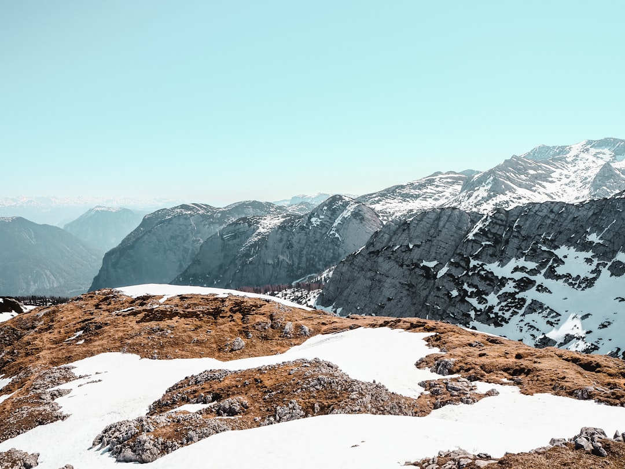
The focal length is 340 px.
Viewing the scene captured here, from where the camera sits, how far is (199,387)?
1558 inches

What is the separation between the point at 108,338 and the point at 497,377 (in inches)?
2612

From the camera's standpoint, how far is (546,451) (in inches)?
797

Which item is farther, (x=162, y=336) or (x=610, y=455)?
(x=162, y=336)

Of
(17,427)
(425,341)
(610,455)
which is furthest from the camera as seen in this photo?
(425,341)

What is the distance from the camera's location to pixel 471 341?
55.7 metres

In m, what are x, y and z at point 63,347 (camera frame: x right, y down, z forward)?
(-47.30, 21.42, 65.00)

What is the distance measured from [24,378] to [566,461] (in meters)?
66.4

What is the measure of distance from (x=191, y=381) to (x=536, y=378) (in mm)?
39866

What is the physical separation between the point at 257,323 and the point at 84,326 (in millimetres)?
39697

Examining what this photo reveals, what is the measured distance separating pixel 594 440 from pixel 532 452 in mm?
3754

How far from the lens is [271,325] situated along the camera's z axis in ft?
237

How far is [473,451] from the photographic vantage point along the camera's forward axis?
21234mm

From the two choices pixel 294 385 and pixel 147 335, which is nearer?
pixel 294 385

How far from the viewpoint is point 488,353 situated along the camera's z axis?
4812 cm

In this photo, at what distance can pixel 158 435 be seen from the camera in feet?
94.1

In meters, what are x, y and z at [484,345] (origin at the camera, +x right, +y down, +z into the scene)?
(27.68, 17.88, 55.09)

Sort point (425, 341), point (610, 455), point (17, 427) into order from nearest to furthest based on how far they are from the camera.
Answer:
point (610, 455) → point (17, 427) → point (425, 341)

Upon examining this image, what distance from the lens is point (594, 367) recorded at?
40844 mm

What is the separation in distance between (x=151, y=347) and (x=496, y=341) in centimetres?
6132

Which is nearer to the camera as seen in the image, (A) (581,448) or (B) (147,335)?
(A) (581,448)

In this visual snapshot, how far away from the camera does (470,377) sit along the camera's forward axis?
40.5m

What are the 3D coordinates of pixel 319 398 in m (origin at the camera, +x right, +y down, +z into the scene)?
(0.67, 16.57, 34.62)
